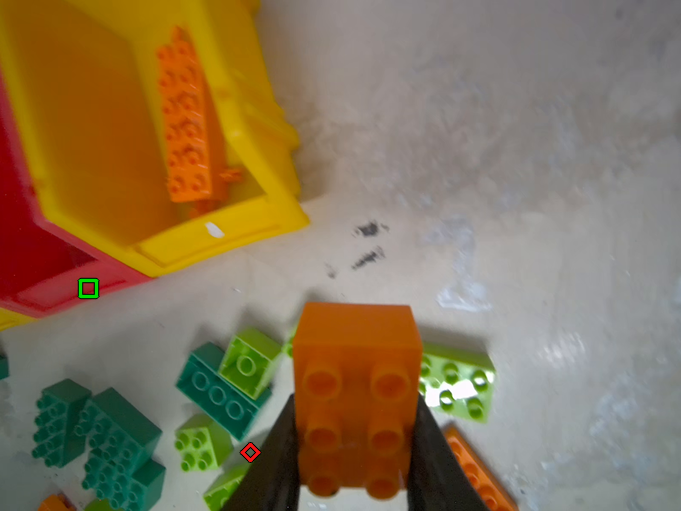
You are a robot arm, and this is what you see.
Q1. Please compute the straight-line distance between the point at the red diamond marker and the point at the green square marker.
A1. 6.7 inches

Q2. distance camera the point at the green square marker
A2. 8.5 inches

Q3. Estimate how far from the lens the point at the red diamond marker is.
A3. 9.3 inches

